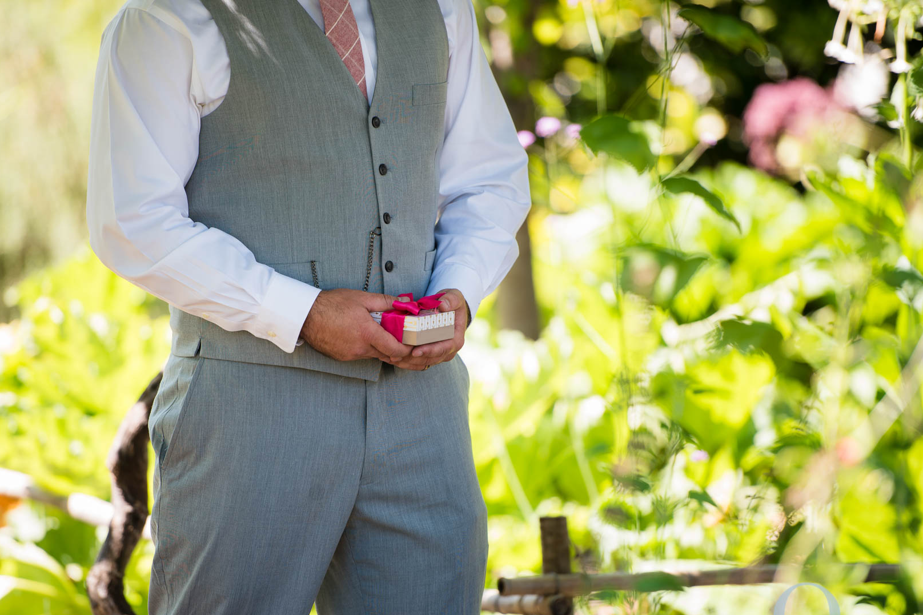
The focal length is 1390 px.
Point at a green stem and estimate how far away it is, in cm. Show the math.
Location: (905, 92)
Edge pixels: (901, 15), (909, 169)
Size in pixels = sqrt((909 - 901)^2 + (169 - 15)^2) = 154 px
Physical size ≈ 21.9 cm
Depth = focal length * physical size / size in pixels = 1390 * 21.9 / 154 = 197.7 cm
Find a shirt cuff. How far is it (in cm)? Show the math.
Location: (284, 312)
Edge pixels: (272, 342), (296, 280)
Size in pixels = sqrt((296 - 272)^2 + (342 - 280)^2) = 66 px
Physical size ≈ 9.4 cm
Depth = focal length * physical size / size in pixels = 1390 * 9.4 / 66 = 198.0 cm
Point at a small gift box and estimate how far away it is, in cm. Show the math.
Location: (417, 321)
Edge pixels: (371, 316), (453, 322)
Size in pixels = sqrt((453 - 371)^2 + (322 - 316)^2) = 82 px
Physical size ≈ 11.9 cm
Depth = focal length * physical size / size in pixels = 1390 * 11.9 / 82 = 201.7 cm
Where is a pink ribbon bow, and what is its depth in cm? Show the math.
Location: (406, 309)
Edge pixels: (382, 328), (441, 293)
Size in pixels = sqrt((441 - 382)^2 + (328 - 293)^2) = 69 px
Physical size ≈ 9.8 cm
Depth = focal length * physical size / size in pixels = 1390 * 9.8 / 69 = 197.4 cm
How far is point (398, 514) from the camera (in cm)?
206.8
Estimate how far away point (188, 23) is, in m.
1.95
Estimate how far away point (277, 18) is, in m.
2.00
